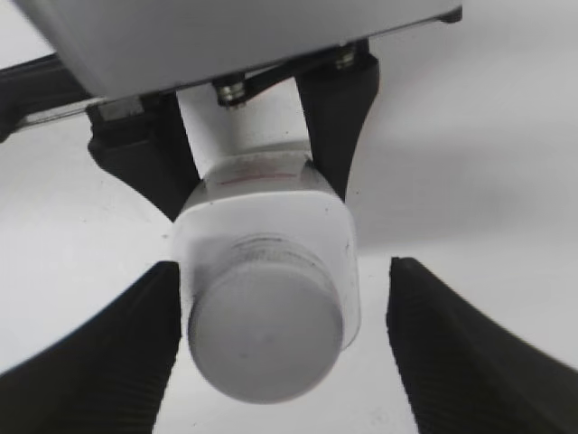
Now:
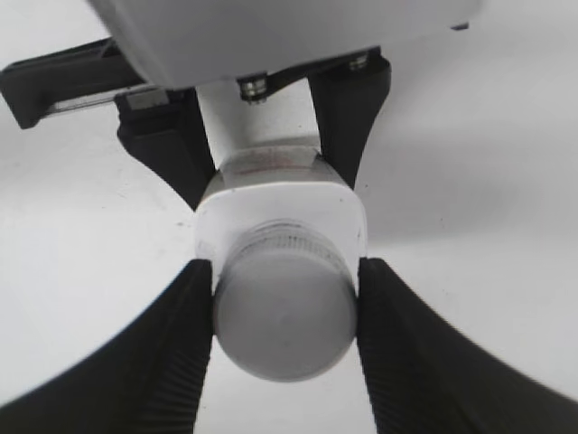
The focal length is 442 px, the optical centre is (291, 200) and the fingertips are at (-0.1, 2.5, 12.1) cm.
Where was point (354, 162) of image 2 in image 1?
[344, 168]
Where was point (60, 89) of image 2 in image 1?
[29, 101]
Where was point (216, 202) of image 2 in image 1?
[193, 217]
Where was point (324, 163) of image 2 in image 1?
[313, 170]
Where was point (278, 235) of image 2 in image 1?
[257, 250]
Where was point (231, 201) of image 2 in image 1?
[209, 214]
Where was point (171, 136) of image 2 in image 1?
[144, 148]
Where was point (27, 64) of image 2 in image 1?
out of view
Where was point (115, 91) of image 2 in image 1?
[87, 101]
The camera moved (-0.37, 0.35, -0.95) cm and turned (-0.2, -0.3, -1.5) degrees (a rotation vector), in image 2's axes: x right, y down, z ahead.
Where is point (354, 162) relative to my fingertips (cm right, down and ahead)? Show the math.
In image 1: (344, 168)
Lens distortion: small
With the camera's turn undone = (344, 168) rotated by (0.2, 0.3, 1.5) degrees = (347, 168)
Shift in x = 347 - 354 = -7 px, too small to triangulate
Depth by eye: about 17.0 cm
Right of the camera = (x - centre x) * depth / focal length = (354 - 291) * 17.0 / 442 = 2.4 cm
Down from the camera = (y - centre y) * depth / focal length = (162 - 200) * 17.0 / 442 = -1.5 cm
From the fingertips = (right, down, depth) - fingertips = (2.4, -1.5, 17.0) - (-0.1, 2.5, 12.1) = (2.5, -4.0, 4.9) cm
Between the fingers? no
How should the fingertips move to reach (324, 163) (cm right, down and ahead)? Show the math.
In image 1: (313, 170)
Lens distortion: small
With the camera's turn undone = (313, 170) rotated by (0.2, 0.3, 1.5) degrees = (316, 169)
Shift in x = 316 - 324 = -8 px, too small to triangulate
Depth by eye: about 17.3 cm
Right of the camera = (x - centre x) * depth / focal length = (324 - 291) * 17.3 / 442 = 1.3 cm
Down from the camera = (y - centre y) * depth / focal length = (163 - 200) * 17.3 / 442 = -1.4 cm
From the fingertips = (right, down, depth) - fingertips = (1.3, -1.4, 17.3) - (-0.1, 2.5, 12.1) = (1.4, -3.9, 5.2) cm
Between the fingers? no
